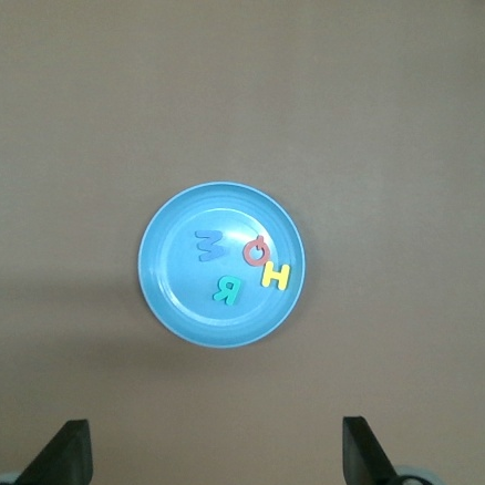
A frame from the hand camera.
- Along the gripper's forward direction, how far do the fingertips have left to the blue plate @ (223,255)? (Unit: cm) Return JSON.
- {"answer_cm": 37.1}
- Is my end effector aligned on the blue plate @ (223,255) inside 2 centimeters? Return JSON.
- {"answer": false}
